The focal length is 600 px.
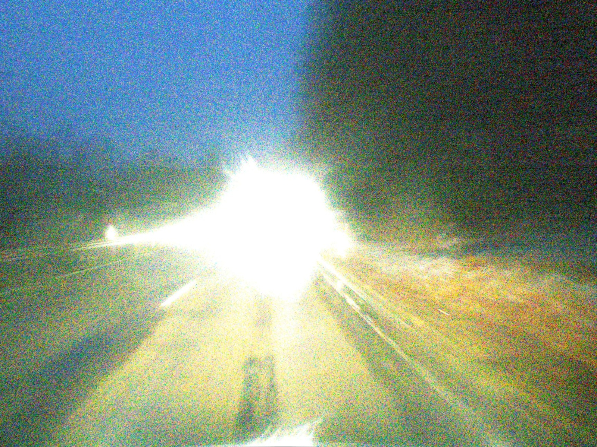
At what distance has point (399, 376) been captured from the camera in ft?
20.1

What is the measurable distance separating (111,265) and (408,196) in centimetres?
1502

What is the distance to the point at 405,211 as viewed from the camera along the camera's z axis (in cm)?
2912

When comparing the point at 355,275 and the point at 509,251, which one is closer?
the point at 509,251

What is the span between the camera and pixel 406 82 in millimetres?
23321

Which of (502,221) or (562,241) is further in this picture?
(502,221)

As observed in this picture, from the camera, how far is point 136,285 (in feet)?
46.3

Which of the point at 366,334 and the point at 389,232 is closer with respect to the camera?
the point at 366,334

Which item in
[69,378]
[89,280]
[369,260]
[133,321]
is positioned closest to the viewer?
[69,378]

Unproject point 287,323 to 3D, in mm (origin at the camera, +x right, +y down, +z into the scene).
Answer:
(-166, 1444, 9141)

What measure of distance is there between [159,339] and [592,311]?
5166 mm

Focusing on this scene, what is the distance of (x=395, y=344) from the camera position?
793cm

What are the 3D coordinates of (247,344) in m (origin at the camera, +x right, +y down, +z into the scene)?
(-0.63, 1.43, 7.41)

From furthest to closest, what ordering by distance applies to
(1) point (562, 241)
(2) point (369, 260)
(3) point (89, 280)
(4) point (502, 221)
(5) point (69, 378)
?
(2) point (369, 260)
(4) point (502, 221)
(3) point (89, 280)
(1) point (562, 241)
(5) point (69, 378)

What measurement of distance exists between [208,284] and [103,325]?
5.13 metres

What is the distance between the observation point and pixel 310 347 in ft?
25.0

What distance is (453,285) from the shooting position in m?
11.0

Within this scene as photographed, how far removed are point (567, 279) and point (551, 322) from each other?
4.38 ft

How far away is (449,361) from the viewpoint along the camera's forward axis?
6.72 metres

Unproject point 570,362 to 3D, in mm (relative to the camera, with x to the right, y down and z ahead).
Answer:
(2672, 1300, 6008)

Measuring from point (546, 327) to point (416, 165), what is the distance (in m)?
23.5

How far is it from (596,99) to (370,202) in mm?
28363

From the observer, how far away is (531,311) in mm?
7843
